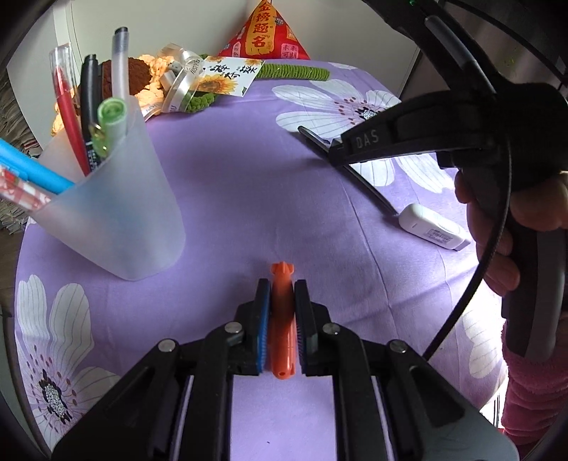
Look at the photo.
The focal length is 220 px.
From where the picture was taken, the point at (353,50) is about 47 cm away.
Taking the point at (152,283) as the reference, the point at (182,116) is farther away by 8 cm.
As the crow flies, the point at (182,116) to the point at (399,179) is 25 cm.
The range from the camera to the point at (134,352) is 10 cm.
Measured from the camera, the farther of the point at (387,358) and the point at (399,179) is the point at (399,179).
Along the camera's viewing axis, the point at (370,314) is 13 cm out.
